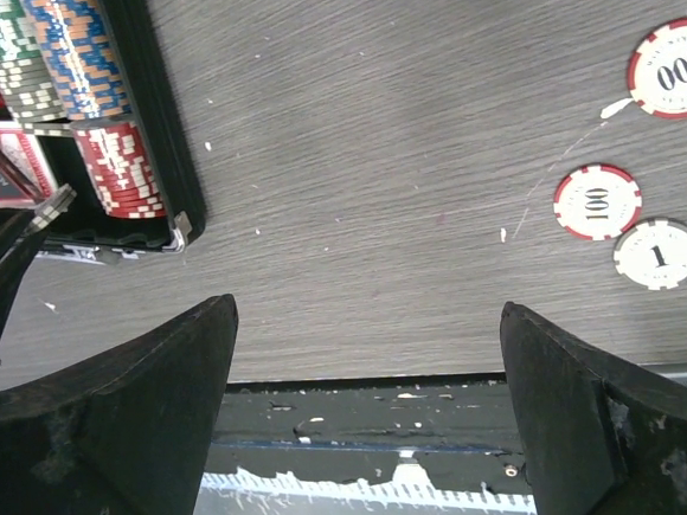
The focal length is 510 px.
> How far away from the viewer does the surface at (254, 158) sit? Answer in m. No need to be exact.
0.31 meters.
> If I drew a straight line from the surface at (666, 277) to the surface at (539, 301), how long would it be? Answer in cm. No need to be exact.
7 centimeters.
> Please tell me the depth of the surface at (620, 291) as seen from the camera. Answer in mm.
264 millimeters.
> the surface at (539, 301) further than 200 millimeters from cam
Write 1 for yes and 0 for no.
1
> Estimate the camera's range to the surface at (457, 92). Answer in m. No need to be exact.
0.25 meters.
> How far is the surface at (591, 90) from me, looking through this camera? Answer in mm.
222 millimeters.
